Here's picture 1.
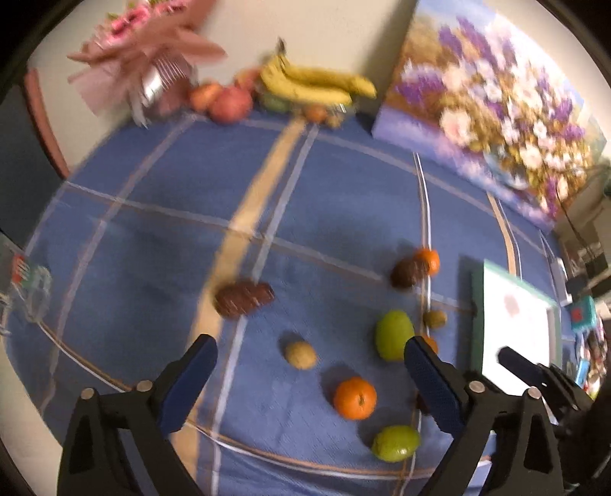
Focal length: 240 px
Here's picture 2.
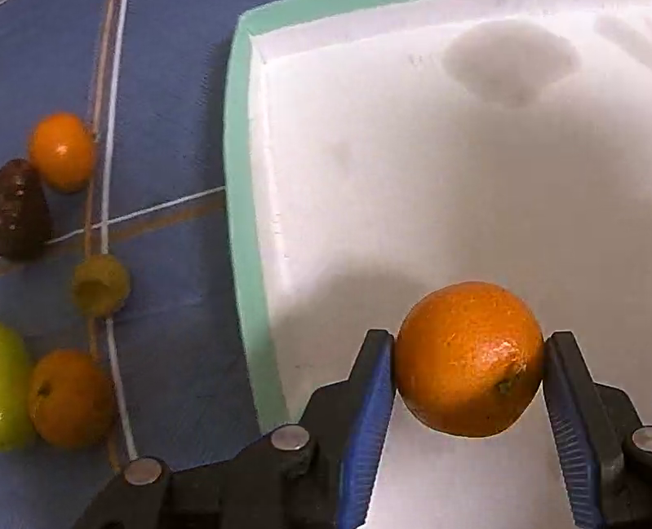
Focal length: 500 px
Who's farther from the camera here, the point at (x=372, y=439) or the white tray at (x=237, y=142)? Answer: The white tray at (x=237, y=142).
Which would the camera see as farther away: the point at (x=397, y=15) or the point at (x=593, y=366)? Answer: The point at (x=397, y=15).
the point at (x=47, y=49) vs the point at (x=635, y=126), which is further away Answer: The point at (x=47, y=49).
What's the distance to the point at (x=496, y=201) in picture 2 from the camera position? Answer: 171 mm.
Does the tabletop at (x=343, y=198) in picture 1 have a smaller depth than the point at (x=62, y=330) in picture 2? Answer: No.
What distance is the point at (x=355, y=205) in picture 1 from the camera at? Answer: 289 mm.
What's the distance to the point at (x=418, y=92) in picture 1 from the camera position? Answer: 289 mm.
